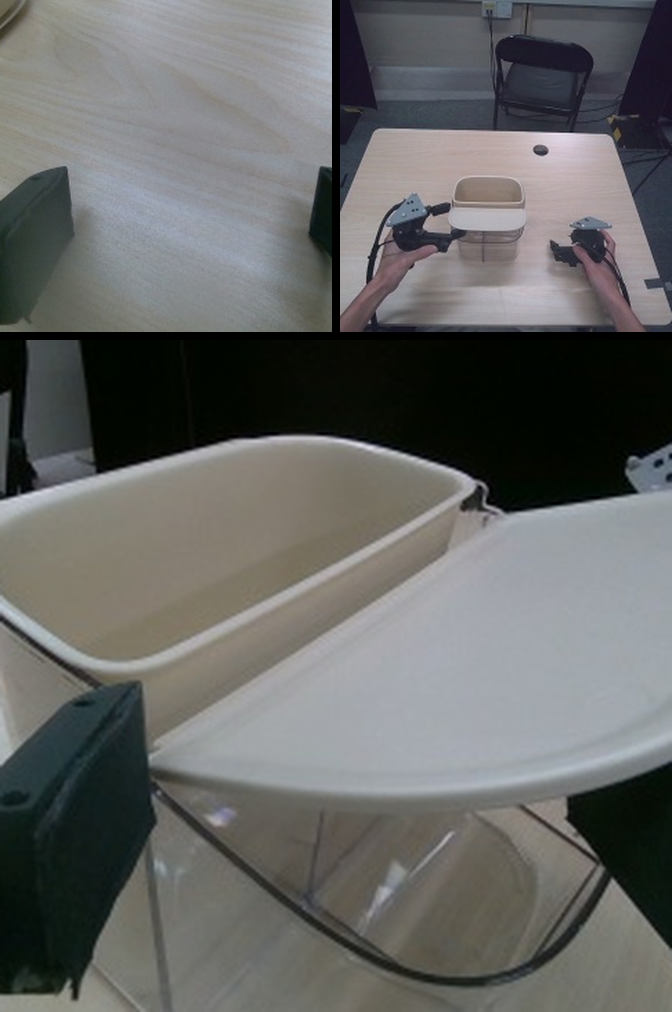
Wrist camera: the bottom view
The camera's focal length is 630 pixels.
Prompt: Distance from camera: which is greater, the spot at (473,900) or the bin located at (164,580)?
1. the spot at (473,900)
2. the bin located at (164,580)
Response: 1.

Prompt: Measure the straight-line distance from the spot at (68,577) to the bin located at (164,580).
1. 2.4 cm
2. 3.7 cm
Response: 2.

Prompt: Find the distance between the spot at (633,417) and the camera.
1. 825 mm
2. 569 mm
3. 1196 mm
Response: 1.

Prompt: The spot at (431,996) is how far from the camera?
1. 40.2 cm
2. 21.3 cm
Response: 2.

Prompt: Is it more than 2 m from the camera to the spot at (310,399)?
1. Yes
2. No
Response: 2.

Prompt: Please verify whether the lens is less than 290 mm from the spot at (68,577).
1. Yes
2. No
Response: 1.

